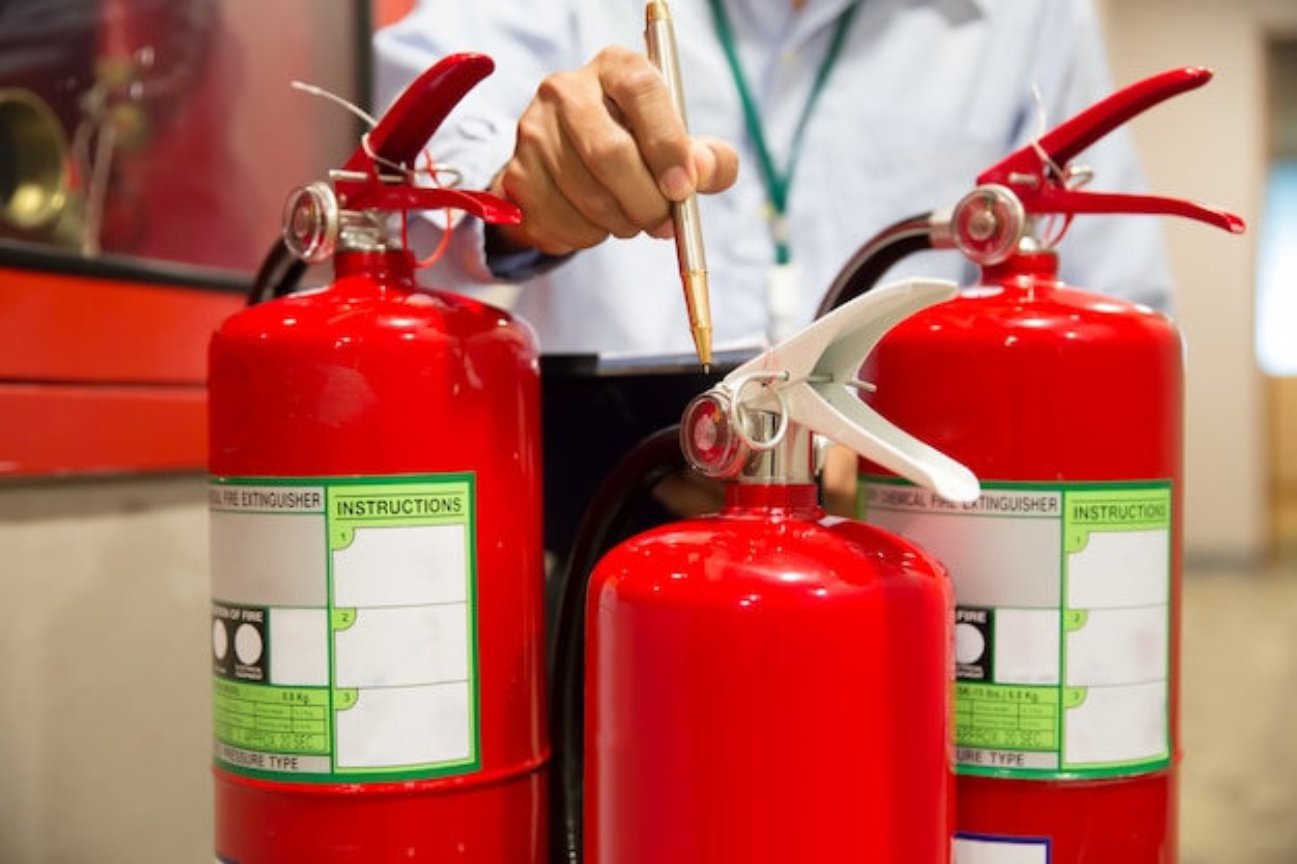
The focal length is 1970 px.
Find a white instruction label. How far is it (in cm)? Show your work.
Pixel: (344, 628)
Edge pixels: (334, 479), (355, 782)
Size in pixels = sqrt((355 - 334)^2 + (782 - 479)^2) = 304 px
Real size ≈ 13.7 cm
Depth = focal length * real size / size in pixels = 1970 * 13.7 / 304 = 88.8 cm
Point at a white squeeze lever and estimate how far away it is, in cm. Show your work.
Pixel: (836, 386)
Edge pixels: (780, 342), (978, 483)
Size in pixels = sqrt((978 - 780)^2 + (483 - 342)^2) = 243 px
Real size ≈ 10.5 cm
Depth = focal length * real size / size in pixels = 1970 * 10.5 / 243 = 85.1 cm
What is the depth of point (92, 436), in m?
1.353
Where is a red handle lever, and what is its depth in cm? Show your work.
Pixel: (1078, 135)
Edge pixels: (981, 183), (1211, 79)
Size in pixels = sqrt((1211 - 981)^2 + (183 - 79)^2) = 252 px
Real size ≈ 12.0 cm
Depth = focal length * real size / size in pixels = 1970 * 12.0 / 252 = 93.8 cm
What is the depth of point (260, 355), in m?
0.897
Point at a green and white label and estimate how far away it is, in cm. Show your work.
Pixel: (1051, 620)
Edge pixels: (993, 483), (1115, 775)
Size in pixels = sqrt((1115 - 993)^2 + (775 - 483)^2) = 316 px
Real size ≈ 14.4 cm
Depth = focal length * real size / size in pixels = 1970 * 14.4 / 316 = 89.8 cm
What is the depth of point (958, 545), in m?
0.899
